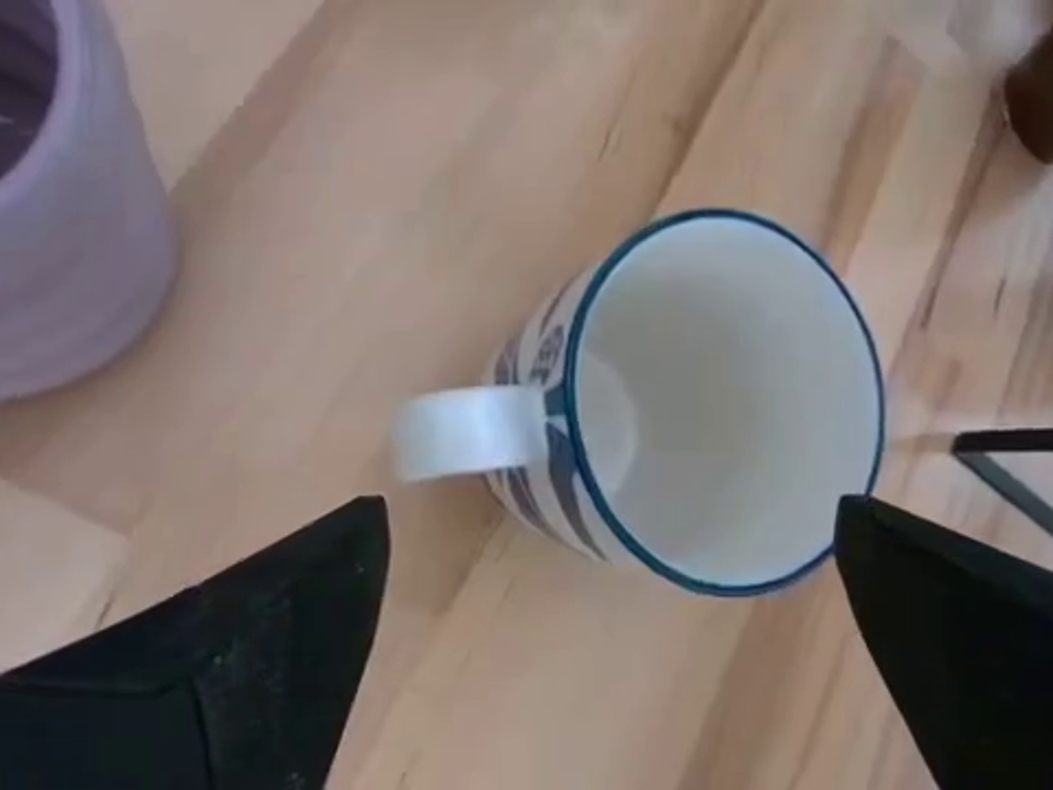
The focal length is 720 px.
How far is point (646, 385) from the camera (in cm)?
25.8
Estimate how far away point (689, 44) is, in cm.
29.8
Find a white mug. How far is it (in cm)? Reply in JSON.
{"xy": [670, 429], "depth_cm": 24.9}
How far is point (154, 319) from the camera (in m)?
0.207
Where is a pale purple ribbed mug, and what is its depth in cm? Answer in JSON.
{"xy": [16, 233], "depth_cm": 11.2}
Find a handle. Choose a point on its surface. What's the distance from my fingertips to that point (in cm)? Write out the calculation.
Where the fingertips would meet: pixel (623, 521), depth ~ 10.9 cm
Handle: pixel (468, 431), depth ~ 14.4 cm
Ahead = object depth - fingertip depth = 14.4 - 10.9 = 3.5 cm
Right of the fingertips ~ -2.8 cm
Down from the fingertips ~ -1.2 cm
Distance = sqrt(ahead**2 + right**2 + down**2) = sqrt(3.5**2 + (-2.8)**2 + (-1.2)**2) = 4.6 cm
